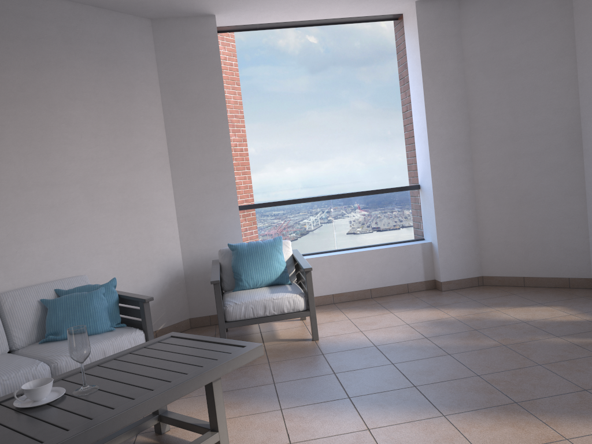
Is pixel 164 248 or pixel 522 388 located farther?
pixel 164 248

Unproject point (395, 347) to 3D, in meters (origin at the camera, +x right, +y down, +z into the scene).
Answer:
(0.73, 0.91, 3.74)

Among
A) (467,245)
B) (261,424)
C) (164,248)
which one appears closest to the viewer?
(261,424)

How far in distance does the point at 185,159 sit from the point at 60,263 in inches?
58.3

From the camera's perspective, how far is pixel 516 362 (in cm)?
322

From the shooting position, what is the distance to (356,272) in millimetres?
5259

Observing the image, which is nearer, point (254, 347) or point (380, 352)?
point (254, 347)

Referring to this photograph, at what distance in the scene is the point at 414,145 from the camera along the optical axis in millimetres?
5490

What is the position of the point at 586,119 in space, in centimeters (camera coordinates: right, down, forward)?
(256, -90, 452)

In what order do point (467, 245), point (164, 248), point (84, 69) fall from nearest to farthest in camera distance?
point (84, 69), point (164, 248), point (467, 245)

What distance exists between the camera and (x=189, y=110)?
4784 mm

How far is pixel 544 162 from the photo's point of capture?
4806 millimetres

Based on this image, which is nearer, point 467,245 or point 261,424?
point 261,424

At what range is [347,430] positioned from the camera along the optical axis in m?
2.59

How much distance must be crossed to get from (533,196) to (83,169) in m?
4.06

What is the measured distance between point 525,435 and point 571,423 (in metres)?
0.25

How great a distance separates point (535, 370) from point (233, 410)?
1.80m

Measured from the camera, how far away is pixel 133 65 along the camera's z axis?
4.52 metres

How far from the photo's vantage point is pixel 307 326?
4.52m

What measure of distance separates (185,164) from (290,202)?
44.9 inches

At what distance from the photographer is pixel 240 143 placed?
310 inches

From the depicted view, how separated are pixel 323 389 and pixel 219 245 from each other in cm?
214

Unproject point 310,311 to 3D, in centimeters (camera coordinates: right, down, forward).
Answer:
(12, 72, 408)
